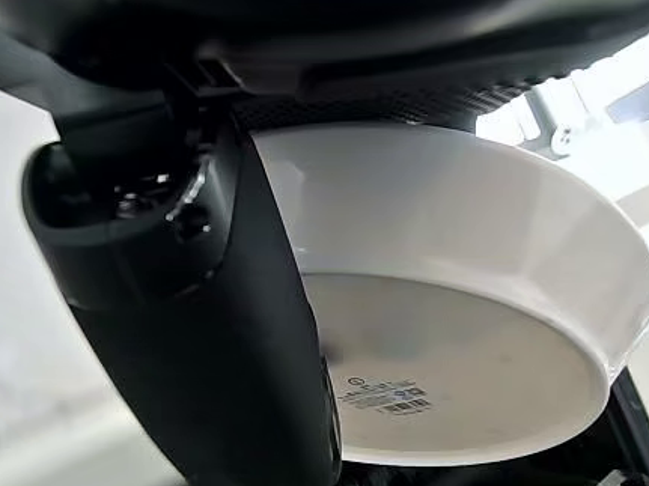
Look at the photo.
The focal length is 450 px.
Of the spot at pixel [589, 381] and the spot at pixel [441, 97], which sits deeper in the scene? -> spot at pixel [589, 381]
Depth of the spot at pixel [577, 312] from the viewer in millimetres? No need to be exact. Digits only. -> 109
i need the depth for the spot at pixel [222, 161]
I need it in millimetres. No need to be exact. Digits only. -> 61
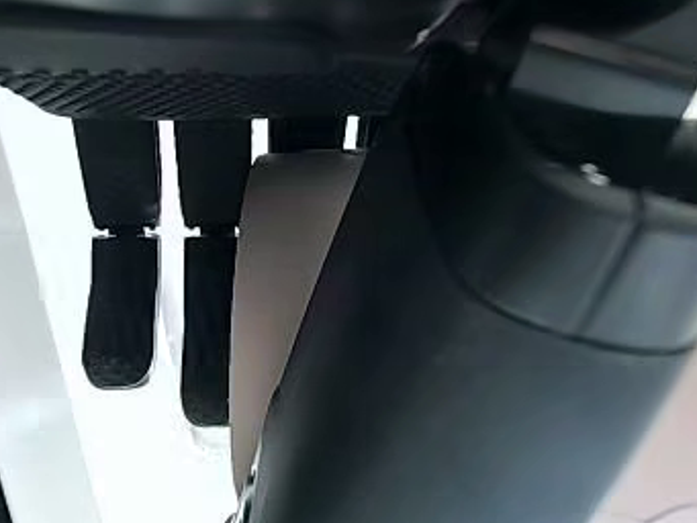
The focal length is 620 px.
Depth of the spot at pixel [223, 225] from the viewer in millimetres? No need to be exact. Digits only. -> 145
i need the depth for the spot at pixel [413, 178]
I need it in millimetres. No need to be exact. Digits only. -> 66
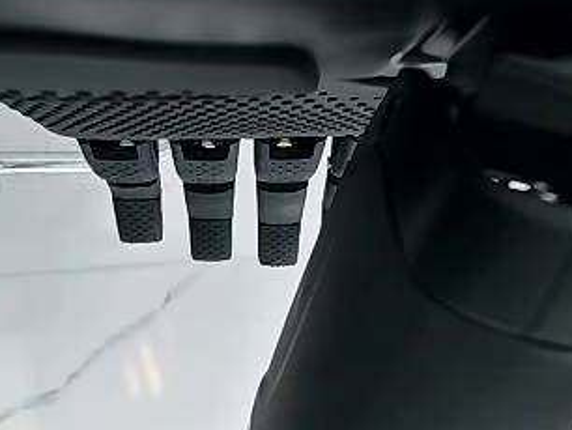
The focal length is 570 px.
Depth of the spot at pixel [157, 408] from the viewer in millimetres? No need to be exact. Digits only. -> 723
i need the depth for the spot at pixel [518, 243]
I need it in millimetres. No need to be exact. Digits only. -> 62
